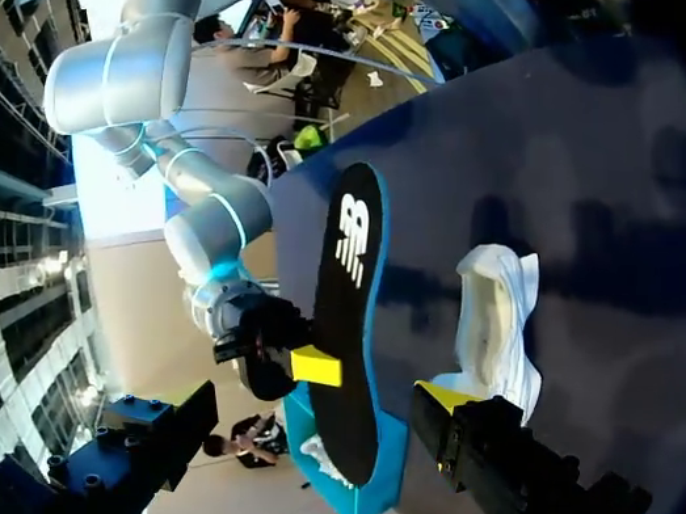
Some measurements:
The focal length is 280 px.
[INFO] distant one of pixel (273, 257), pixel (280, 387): pixel (273, 257)
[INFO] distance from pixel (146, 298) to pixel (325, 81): 7.3 feet
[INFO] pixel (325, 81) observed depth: 6.0 feet
